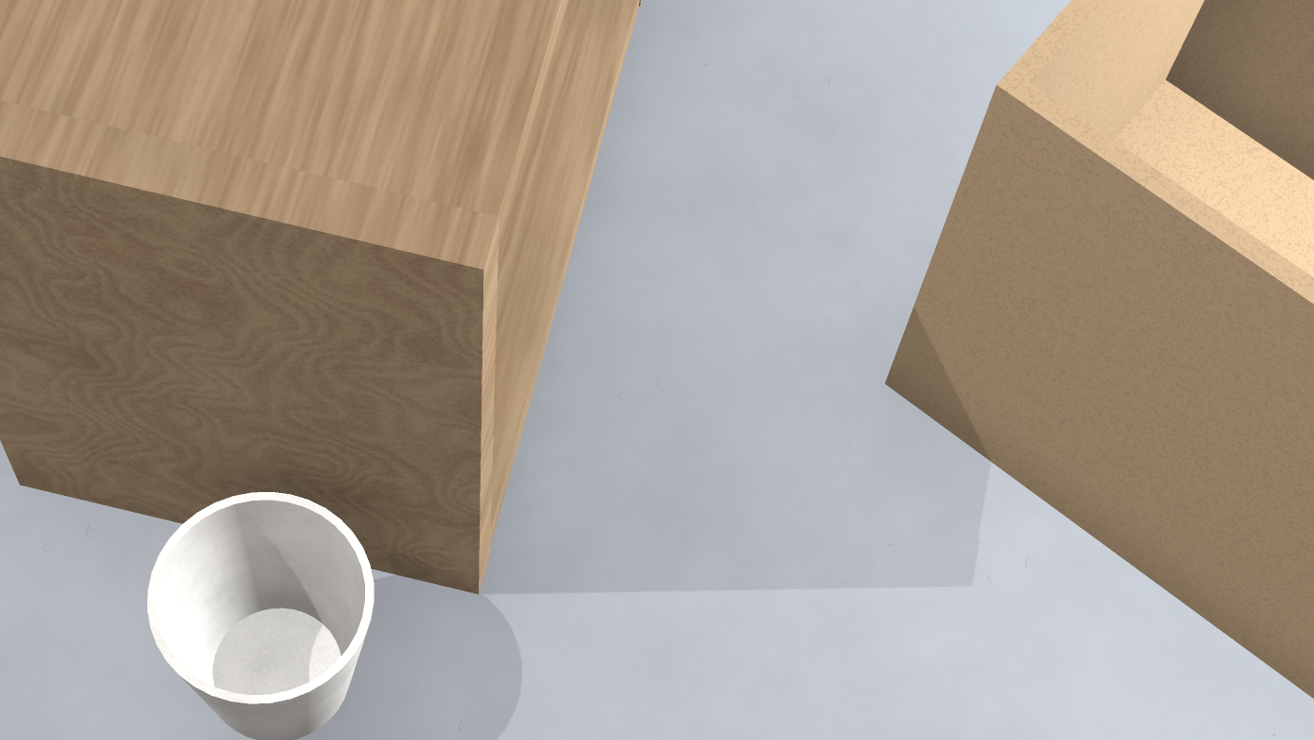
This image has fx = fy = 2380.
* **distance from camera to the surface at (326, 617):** 872 millimeters.
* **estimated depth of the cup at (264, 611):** 879 millimeters.
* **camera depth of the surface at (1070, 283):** 800 millimeters.
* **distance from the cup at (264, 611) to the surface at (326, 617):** 25 millimeters.
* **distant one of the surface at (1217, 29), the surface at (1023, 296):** The surface at (1217, 29).
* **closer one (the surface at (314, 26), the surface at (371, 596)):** The surface at (314, 26).
